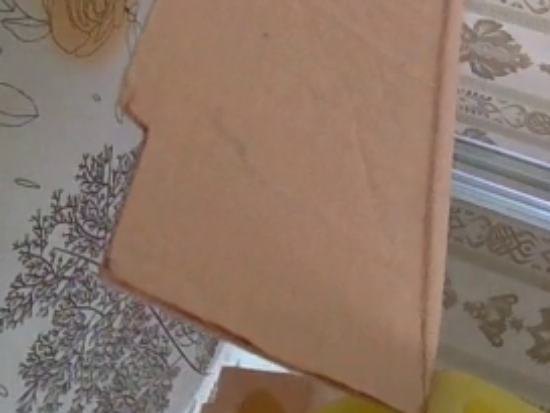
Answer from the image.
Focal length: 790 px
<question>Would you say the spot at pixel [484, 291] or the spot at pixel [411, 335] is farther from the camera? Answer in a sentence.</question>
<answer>Given the spot at pixel [484, 291] and the spot at pixel [411, 335], the farther one from the lens is the spot at pixel [484, 291].</answer>
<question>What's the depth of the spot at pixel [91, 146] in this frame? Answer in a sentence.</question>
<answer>Looking through the camera, the spot at pixel [91, 146] is about 20.2 cm away.</answer>
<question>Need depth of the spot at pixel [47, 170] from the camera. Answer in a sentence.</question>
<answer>The scene depth at the spot at pixel [47, 170] is 19.0 cm.</answer>
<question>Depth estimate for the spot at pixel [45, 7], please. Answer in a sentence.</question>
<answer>Along the camera's viewing axis, the spot at pixel [45, 7] is 16.8 cm out.</answer>
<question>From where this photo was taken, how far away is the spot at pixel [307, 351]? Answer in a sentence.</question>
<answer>From the viewpoint of this photo, the spot at pixel [307, 351] is 8.2 cm away.</answer>
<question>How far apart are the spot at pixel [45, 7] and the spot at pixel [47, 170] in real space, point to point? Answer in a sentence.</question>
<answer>distance from the spot at pixel [45, 7] to the spot at pixel [47, 170] is roughly 4.0 cm</answer>
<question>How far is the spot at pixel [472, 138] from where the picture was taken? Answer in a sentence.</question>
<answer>Looking through the camera, the spot at pixel [472, 138] is about 67.4 cm away.</answer>
